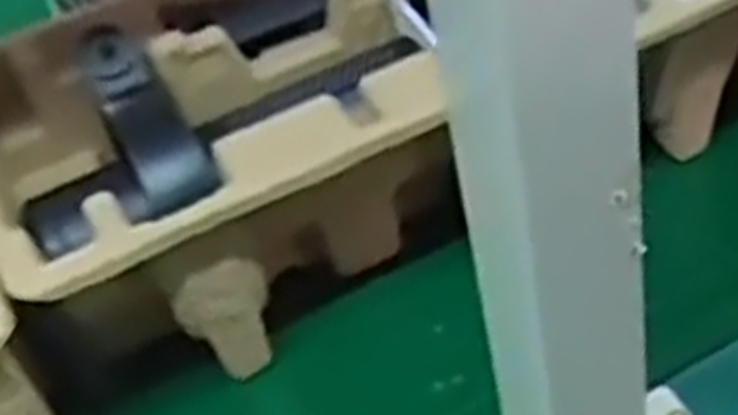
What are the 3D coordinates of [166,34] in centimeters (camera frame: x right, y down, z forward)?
(-8.1, -7.0, 52.9)

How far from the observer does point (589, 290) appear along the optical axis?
0.360 m

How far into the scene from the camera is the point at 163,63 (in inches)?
20.51

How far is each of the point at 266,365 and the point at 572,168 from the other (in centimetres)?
24.0

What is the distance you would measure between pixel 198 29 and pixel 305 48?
49 millimetres

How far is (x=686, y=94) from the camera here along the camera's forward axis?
55.0 centimetres

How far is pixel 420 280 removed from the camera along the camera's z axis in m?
0.544

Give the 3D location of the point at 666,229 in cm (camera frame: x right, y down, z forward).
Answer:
(14.3, 1.0, 59.1)

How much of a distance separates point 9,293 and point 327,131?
12.5 centimetres

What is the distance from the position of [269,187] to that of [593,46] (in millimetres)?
187

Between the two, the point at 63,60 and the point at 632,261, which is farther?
the point at 63,60

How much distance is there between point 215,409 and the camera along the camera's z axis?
0.539 meters

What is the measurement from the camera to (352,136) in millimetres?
466

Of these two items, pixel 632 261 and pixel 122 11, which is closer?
pixel 632 261

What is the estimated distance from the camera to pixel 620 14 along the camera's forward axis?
293mm

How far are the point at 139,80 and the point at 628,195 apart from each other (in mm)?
257

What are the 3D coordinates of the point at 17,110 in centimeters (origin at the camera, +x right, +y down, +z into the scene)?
(-14.3, -3.9, 54.0)

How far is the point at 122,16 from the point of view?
54.7cm

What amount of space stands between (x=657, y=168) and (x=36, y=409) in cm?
29.4

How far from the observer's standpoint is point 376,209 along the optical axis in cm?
55.6
